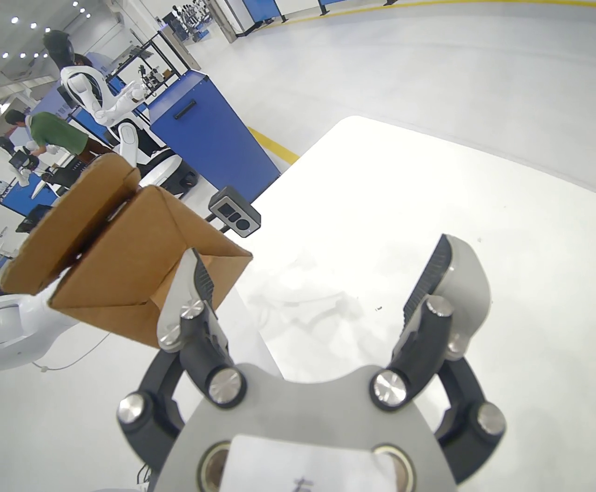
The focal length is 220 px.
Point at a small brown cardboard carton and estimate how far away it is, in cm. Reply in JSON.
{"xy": [123, 238], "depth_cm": 12.3}
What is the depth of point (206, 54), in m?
5.428
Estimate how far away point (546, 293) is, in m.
0.305
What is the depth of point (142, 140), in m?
2.159
